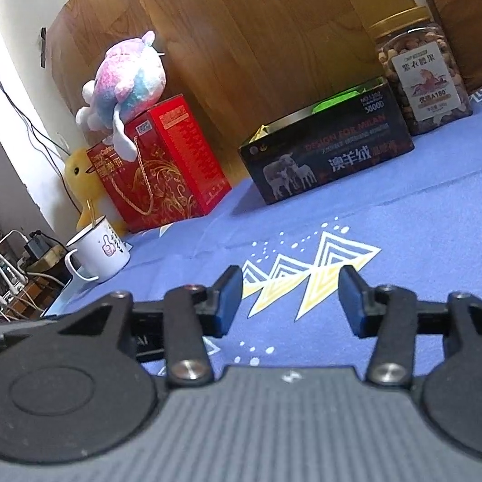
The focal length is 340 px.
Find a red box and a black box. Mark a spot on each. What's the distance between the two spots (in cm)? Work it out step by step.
Red box: at (162, 175), depth ≈ 52.4 cm
Black box: at (325, 161), depth ≈ 39.5 cm
Offset in the image plane ≈ 24.9 cm
Depth offset = 52.4 − 39.5 = 12.9 cm
Distance = √(offset in the image plane² + depth offset²) = √(24.9² + 12.9²) = 28.0 cm
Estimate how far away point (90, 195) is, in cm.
59.1
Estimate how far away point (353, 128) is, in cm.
37.2
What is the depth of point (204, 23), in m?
0.509
